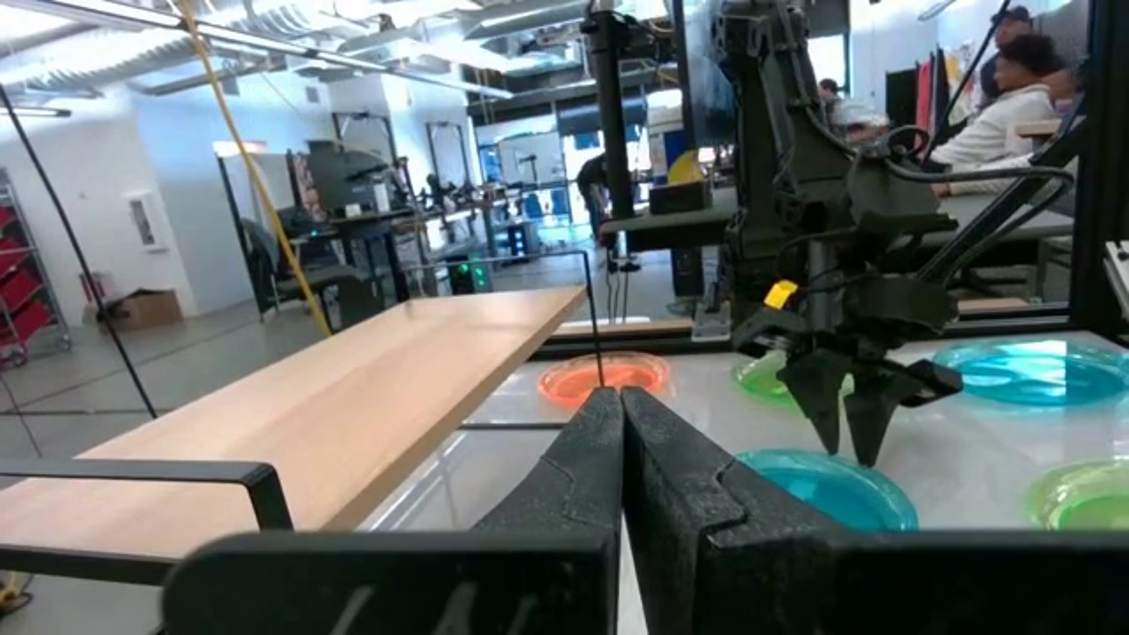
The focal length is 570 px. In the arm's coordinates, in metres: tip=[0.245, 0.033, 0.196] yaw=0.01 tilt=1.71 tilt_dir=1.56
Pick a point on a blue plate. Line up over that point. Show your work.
Blue plate: pixel (833, 484)
Going straight down, the gripper lands: below the image
Gap right in the image ≈ 0.152 m
Gap up in the image ≈ 0.268 m
Image right, in the arm's axes = (cos(yaw), sin(yaw)) = (cos(0.01), sin(0.01)) = (1.000, 0.010)
Image up, in the arm's axes = (-sin(yaw), cos(yaw)) = (-0.010, 1.000)
Move = gap right × image right + gap up × image up = 0.152 × (1.000, 0.010) + 0.268 × (-0.010, 1.000) = (0.149, 0.270) m
Target = tip + move = (0.245, 0.033) + (0.149, 0.270) = (0.394, 0.303) m
Length of the move = √(0.149² + 0.270²) = 0.308 m
Lined up already (within 0.02 m)? 0.308 ≥ 0.02, so no
